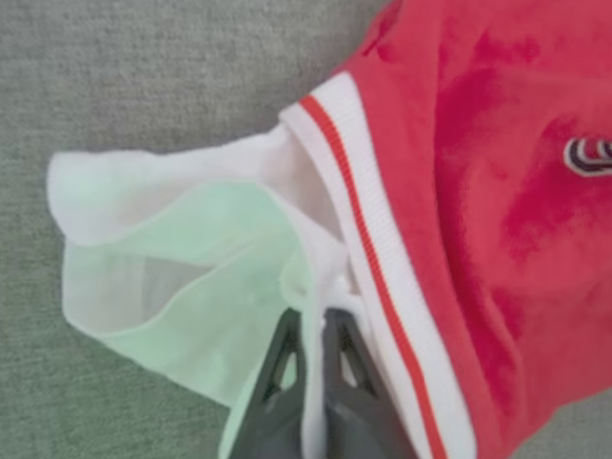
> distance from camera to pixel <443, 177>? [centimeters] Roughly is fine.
roughly 11 centimeters
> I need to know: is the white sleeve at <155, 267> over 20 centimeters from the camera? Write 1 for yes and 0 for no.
0
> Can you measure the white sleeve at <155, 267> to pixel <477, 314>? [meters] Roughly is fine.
roughly 0.07 meters
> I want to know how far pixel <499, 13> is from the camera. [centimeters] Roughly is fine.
roughly 13 centimeters
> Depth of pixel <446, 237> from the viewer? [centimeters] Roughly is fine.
roughly 11 centimeters
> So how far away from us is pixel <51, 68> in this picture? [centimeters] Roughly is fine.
roughly 11 centimeters
